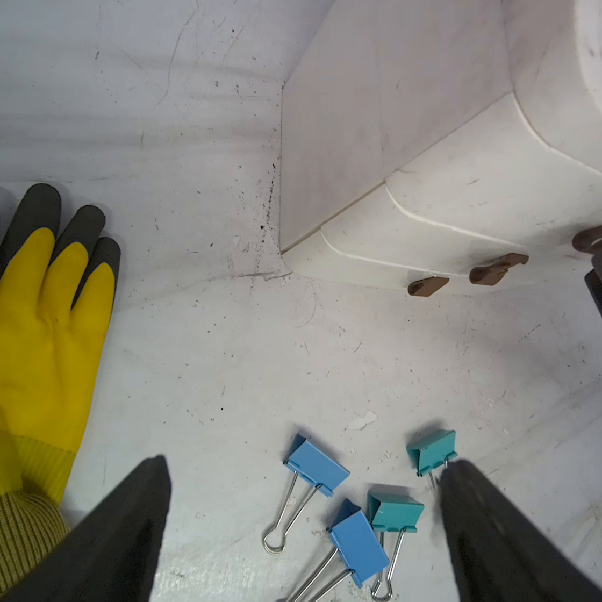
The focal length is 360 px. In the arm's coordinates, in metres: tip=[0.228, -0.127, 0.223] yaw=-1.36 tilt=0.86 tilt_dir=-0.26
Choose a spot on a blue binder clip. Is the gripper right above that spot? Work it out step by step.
Blue binder clip: at (310, 464)
Going straight down, the gripper lands at: (181, 418)
Offset right in the picture ≈ 0.104 m
Offset up in the picture ≈ -0.036 m
Picture right, in the arm's axes = (cos(yaw), sin(yaw)) = (cos(-1.36), sin(-1.36)) = (0.209, -0.978)
Picture up, in the arm's axes = (-sin(yaw), cos(yaw)) = (0.978, 0.209)
Move = offset right × picture right + offset up × picture up = 0.104 × (0.209, -0.978) + (-0.036) × (0.978, 0.209) = (-0.013, -0.109) m
New position = tip + move = (0.228, -0.127) + (-0.013, -0.109) = (0.215, -0.236) m
Distance to move = √((-0.013)² + (-0.109)²) = 0.110 m
Lined up (within 0.02 m)? 0.110 ≥ 0.02, so no
